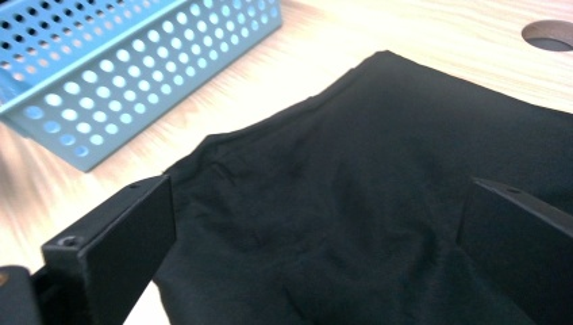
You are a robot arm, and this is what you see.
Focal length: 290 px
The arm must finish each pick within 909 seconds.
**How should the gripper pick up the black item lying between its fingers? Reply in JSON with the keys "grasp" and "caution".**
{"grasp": "pinch a raised fold or an edge", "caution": "lift slowly so it does not slip or drag"}

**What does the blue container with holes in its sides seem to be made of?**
Plastic

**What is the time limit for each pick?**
Each pick must be finished within 909 seconds.

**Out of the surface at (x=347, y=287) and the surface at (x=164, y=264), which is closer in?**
the surface at (x=347, y=287)

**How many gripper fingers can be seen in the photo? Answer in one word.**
Two

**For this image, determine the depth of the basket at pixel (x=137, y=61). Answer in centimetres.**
24.4 cm

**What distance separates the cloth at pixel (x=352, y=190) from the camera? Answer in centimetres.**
17.4 cm

